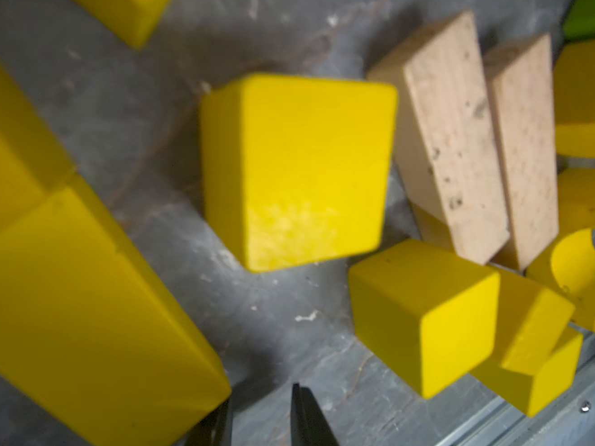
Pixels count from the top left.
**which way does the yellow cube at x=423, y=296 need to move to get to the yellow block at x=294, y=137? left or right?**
left

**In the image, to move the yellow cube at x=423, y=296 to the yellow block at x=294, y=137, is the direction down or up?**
up

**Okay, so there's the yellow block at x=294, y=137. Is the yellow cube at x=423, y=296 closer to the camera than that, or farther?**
farther

